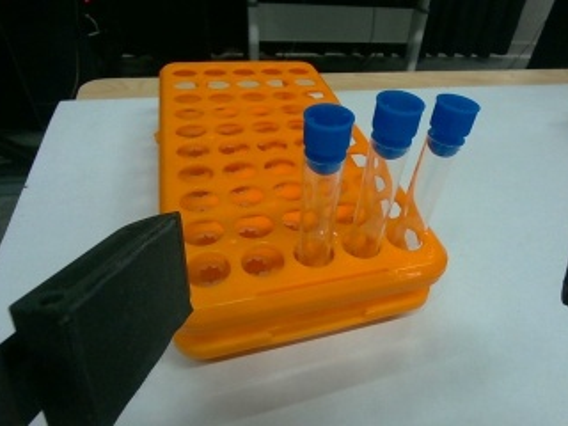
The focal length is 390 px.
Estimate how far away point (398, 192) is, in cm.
21.3
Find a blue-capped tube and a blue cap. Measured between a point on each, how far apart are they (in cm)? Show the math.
Blue-capped tube: pixel (455, 110), depth ≈ 13.5 cm
Blue cap: pixel (329, 119), depth ≈ 12.6 cm
Difference in the image plane ≈ 4.4 cm
Depth difference = 13.5 - 12.6 = 0.9 cm
Distance = √(difference in the image plane² + depth difference²) = √(4.4² + 0.9²) = 4.5 cm
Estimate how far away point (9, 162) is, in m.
1.201
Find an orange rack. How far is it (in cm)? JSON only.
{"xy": [272, 302], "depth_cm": 15.3}
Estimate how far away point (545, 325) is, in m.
0.213
